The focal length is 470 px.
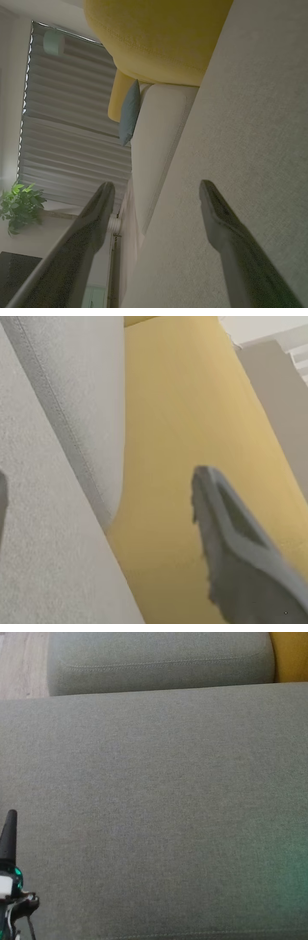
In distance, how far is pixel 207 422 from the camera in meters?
1.100

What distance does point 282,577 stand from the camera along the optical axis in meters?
0.078

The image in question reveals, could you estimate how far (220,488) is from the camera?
0.332ft

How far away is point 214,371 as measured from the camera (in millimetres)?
1282

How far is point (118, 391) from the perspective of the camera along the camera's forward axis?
1015 millimetres

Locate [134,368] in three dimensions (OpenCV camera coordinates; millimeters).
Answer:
(-60, -304, 1398)

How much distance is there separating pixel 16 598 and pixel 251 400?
1004 millimetres

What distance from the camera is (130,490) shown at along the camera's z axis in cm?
96.9

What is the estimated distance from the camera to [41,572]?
0.339 metres

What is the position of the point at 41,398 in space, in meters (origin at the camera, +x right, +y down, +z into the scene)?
(-0.159, -0.101, 0.645)

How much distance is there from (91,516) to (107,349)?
0.523 meters

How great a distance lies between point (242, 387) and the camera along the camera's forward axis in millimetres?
1248

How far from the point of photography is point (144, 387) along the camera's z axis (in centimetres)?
128.8

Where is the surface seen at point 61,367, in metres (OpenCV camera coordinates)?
(-0.133, -0.148, 0.660)
